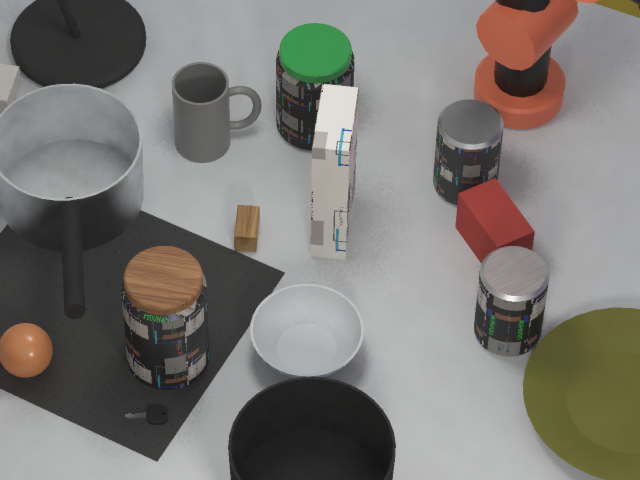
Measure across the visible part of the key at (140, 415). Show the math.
Real size ≈ 4.5 cm
Edge pixels: (125, 415), (167, 415)
Size in pixels = 167 - 125 = 42 px
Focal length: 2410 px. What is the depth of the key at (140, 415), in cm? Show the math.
Distance from the camera = focal length * real size / size in pixels = 2410 * 4.5 / 42 = 258.2 cm
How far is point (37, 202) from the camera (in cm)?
263.3
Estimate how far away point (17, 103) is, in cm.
271.2
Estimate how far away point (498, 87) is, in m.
2.81
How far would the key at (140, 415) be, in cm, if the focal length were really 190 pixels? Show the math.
Distance from the camera = focal length * real size / size in pixels = 190 * 4.5 / 42 = 20.4 cm
